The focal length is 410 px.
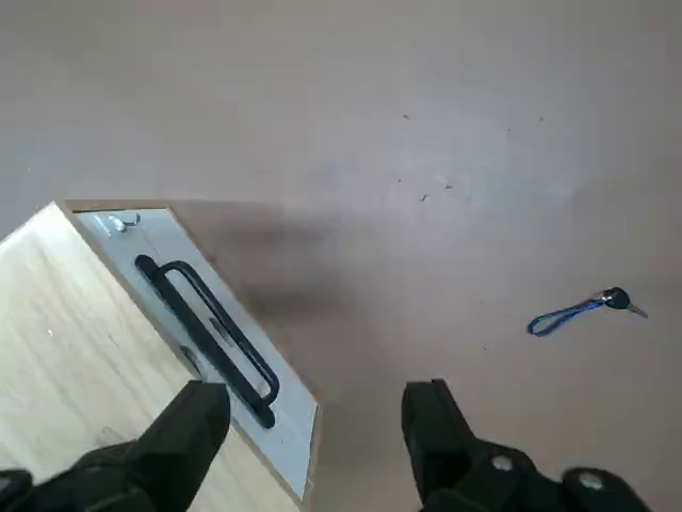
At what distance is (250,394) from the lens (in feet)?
1.306

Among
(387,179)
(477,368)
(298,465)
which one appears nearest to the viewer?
(298,465)

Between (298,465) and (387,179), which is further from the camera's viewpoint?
(387,179)

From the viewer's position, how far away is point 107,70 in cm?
50.8

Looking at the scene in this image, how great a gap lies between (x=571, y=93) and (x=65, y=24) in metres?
0.627

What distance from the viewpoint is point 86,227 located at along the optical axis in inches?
13.52

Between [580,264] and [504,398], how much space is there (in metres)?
0.207

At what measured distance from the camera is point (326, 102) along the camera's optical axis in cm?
51.0

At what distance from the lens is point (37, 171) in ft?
1.731

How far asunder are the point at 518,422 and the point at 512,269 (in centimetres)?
21.8

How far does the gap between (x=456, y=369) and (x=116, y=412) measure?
1.331 ft

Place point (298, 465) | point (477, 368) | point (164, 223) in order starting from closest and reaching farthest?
1. point (298, 465)
2. point (164, 223)
3. point (477, 368)

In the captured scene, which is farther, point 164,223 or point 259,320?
point 259,320

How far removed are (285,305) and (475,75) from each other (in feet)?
1.237

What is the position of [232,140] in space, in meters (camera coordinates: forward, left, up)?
(0.519, 0.141, 0.152)

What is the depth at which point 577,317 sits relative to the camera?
545 millimetres

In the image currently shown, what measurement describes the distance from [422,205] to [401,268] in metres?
0.085

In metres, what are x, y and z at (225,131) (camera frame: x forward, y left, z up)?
(0.518, 0.150, 0.162)

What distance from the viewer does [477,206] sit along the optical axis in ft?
1.725

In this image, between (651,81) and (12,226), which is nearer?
(651,81)

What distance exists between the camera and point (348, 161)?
521 mm

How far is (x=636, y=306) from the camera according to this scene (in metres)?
0.541

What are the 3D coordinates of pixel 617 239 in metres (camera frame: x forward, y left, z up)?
(0.529, -0.353, 0.027)
